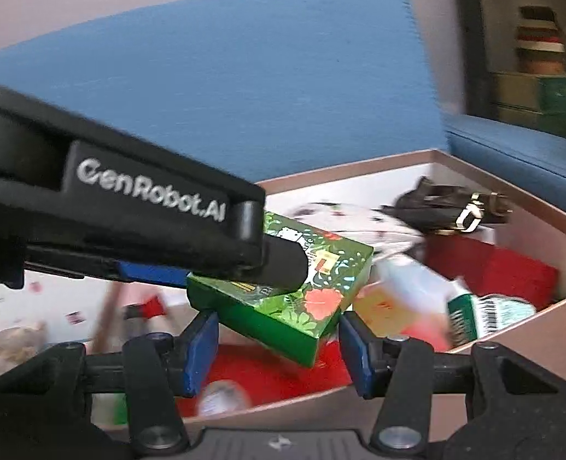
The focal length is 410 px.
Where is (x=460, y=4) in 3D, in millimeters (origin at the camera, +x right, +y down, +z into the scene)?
(260, -330, 491)

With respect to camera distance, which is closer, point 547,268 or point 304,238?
point 304,238

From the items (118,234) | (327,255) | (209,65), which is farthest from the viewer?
(209,65)

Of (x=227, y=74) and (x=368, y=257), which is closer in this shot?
(x=368, y=257)

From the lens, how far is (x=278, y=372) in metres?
0.17

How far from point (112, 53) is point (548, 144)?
1.464ft

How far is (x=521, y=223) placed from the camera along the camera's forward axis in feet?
0.84

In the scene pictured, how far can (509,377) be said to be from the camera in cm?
7.8

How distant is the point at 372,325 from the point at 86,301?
29.9 cm

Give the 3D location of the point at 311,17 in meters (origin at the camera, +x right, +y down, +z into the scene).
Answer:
(0.031, -0.229, 0.398)

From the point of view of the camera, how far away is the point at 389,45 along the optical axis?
406mm

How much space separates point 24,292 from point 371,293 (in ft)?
1.15

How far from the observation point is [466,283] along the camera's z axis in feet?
0.72

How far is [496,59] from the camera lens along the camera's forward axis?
49.6cm

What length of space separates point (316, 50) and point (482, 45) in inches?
10.55

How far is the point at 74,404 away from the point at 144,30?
0.41 meters

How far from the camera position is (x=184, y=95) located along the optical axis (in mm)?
381

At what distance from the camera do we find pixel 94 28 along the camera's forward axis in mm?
371

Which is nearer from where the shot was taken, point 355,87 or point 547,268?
point 547,268

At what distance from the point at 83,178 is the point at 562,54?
60.7cm

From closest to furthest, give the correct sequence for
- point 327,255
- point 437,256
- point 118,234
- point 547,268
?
point 118,234 < point 327,255 < point 547,268 < point 437,256

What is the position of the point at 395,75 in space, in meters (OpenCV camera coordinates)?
(0.121, -0.166, 0.406)

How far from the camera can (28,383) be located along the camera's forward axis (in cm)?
6.8
